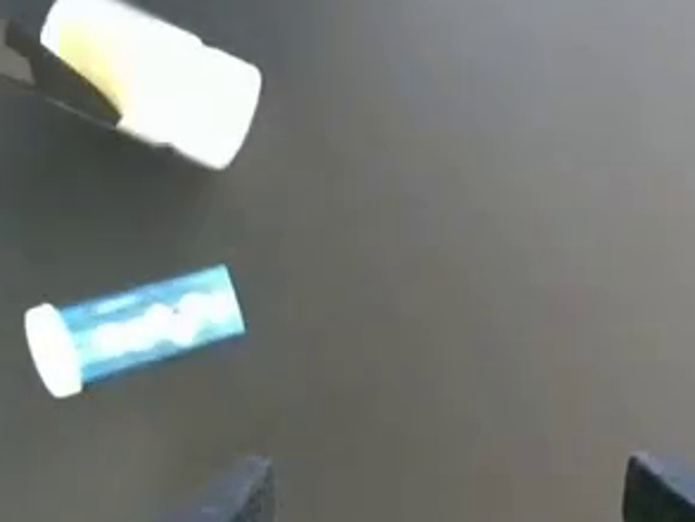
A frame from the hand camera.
The estimate for the length of the small teal-banded bottle is six centimetres.
The white cap located at (x=181, y=86) has a width of three centimetres.
